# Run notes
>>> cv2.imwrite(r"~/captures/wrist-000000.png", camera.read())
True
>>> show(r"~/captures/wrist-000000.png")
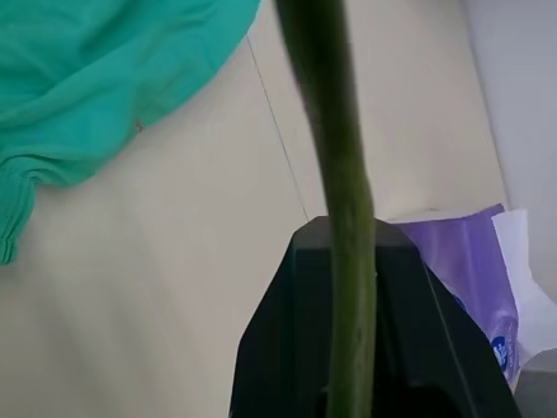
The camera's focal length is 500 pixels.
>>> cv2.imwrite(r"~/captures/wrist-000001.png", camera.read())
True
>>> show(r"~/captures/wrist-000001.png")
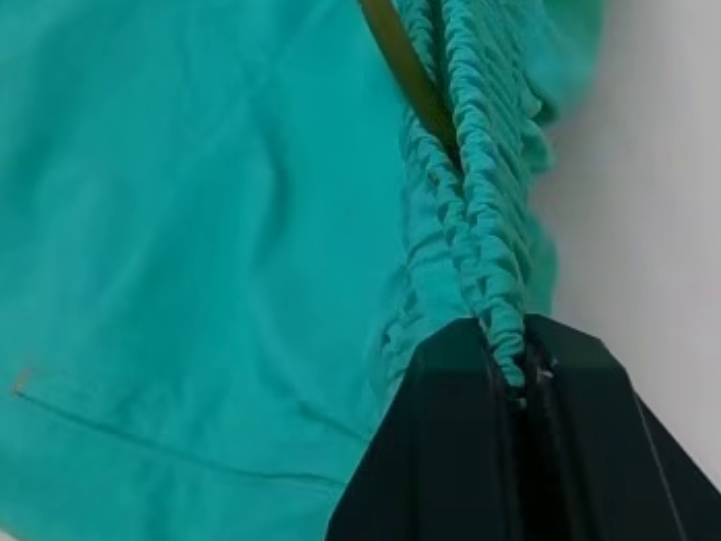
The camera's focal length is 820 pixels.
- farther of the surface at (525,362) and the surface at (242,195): The surface at (242,195)
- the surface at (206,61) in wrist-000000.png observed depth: 19.3 centimeters
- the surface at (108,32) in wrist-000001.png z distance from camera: 23.1 centimeters
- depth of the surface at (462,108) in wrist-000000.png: 53.4 centimeters
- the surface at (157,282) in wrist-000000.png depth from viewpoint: 18.0 centimeters
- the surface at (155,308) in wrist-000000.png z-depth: 17.8 centimeters
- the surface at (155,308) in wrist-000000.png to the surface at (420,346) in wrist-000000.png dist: 13.2 centimeters
